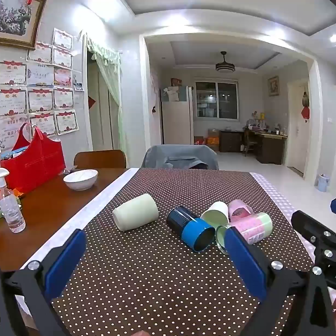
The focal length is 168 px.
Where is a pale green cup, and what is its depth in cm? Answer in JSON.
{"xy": [135, 215], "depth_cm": 40.5}
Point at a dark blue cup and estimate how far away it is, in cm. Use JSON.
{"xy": [190, 228], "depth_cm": 32.9}
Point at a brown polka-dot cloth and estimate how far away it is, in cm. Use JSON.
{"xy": [153, 272], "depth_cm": 29.2}
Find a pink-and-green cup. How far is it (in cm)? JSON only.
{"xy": [252, 227], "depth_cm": 30.3}
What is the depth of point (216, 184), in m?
0.672
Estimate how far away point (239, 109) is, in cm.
422.9
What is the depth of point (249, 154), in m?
4.072
